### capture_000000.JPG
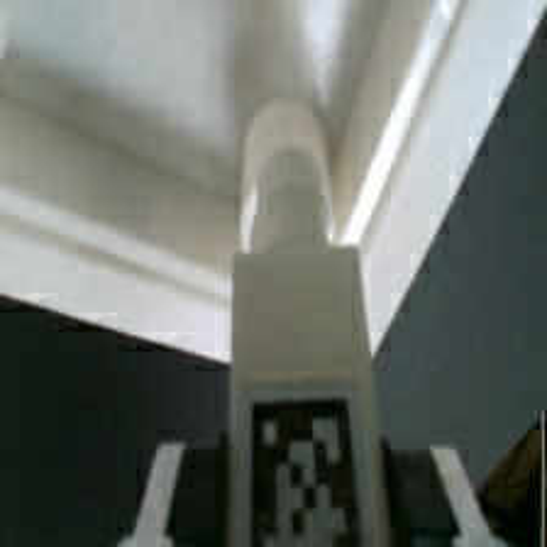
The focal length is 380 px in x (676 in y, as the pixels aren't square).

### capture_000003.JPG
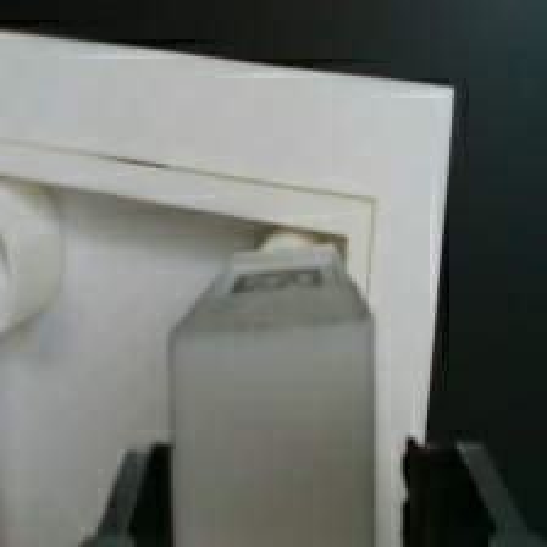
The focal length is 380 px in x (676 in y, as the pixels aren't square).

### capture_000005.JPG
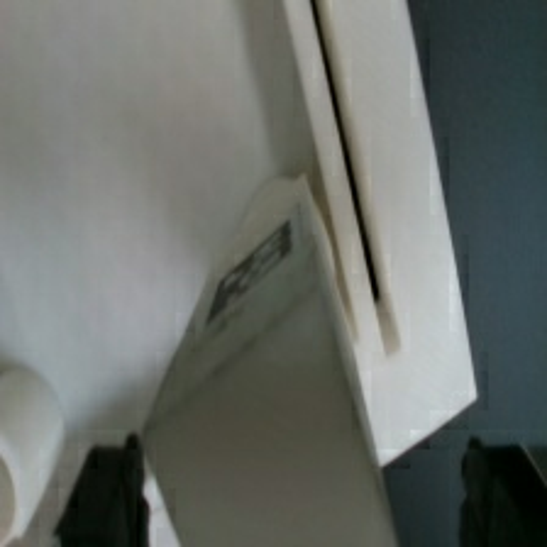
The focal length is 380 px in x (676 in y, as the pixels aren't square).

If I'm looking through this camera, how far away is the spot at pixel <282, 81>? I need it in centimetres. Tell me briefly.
Estimated at 13.7cm.
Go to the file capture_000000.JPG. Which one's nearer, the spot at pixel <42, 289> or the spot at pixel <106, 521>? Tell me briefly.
Looks like the spot at pixel <42, 289>.
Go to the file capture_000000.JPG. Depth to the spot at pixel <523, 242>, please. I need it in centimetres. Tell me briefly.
Roughly 18.3cm from the viewpoint.
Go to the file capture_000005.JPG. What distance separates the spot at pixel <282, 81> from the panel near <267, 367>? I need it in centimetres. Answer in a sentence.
It's about 9.3cm.
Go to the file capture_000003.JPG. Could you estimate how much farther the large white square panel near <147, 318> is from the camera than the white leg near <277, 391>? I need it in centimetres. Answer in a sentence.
The large white square panel near <147, 318> is 9.4cm farther back.
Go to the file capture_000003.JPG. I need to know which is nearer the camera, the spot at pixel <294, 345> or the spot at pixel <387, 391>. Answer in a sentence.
It's the spot at pixel <294, 345>.
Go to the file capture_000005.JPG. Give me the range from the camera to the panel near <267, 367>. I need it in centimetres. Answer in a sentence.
Its depth is about 5.6cm.
